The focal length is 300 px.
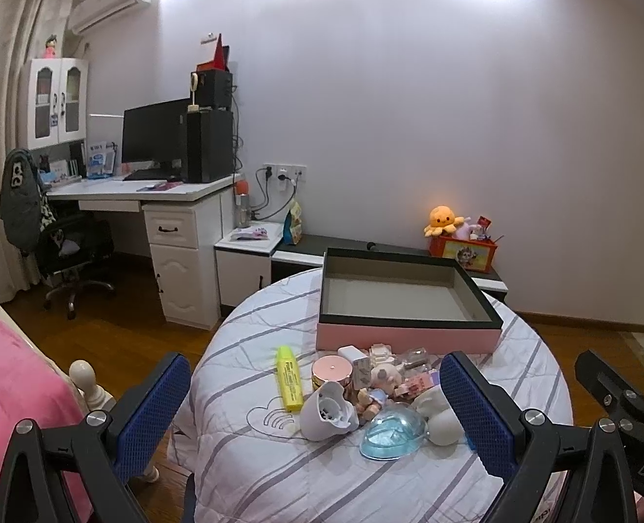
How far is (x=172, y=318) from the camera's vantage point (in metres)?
1.484

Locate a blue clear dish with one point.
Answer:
(393, 440)

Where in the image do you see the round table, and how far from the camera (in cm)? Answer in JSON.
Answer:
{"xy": [310, 483], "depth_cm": 22.5}

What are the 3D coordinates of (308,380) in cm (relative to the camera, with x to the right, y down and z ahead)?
(-1.6, 14.8, 35.3)

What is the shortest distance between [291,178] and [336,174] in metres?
0.246

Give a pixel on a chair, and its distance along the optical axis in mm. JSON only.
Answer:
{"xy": [71, 249], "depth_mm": 1307}

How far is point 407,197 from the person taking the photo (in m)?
1.563

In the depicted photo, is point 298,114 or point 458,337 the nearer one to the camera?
point 458,337

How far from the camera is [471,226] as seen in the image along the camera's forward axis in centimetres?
141.1

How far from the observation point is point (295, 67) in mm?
1370

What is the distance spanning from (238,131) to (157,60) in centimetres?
83.5

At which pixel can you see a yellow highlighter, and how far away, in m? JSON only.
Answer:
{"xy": [288, 378], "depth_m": 0.338}

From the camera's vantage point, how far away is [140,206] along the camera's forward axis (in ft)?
4.007

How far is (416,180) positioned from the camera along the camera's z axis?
1.516 metres

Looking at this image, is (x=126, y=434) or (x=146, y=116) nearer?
(x=126, y=434)

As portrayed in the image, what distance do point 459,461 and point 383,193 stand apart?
1.466 metres

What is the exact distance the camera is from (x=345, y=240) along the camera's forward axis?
1.674m

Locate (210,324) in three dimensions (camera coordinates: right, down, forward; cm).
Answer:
(-58.6, 32.9, 148.1)

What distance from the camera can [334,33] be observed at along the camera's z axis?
1.265m

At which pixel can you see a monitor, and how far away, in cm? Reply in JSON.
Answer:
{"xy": [154, 146], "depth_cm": 148.6}

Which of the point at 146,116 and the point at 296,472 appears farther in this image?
the point at 146,116

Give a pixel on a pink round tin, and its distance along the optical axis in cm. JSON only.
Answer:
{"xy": [331, 371], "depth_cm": 30.9}

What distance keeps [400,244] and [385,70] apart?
3.184ft
